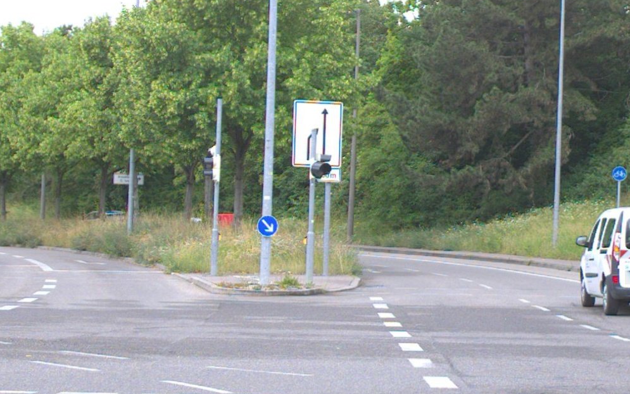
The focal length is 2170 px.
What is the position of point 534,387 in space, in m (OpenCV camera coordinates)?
(1.97, 1.71, 19.45)

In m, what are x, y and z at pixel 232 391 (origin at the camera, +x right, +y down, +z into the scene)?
(-0.72, 1.67, 18.76)

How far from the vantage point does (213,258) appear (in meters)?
54.7

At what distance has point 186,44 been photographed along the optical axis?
201ft

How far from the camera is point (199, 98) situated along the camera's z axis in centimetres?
6053

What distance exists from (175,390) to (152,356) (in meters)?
4.87

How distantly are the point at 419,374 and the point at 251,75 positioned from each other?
4099 cm

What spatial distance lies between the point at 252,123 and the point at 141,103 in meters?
8.55

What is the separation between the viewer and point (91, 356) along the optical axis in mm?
23395

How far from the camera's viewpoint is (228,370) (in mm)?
21392

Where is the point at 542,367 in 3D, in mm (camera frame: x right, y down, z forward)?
(2362, 1755, 22439)

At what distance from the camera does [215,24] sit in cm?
6322

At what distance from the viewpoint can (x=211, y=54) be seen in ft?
203

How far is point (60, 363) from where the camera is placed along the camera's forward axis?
22166 millimetres

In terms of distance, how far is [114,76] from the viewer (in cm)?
7875
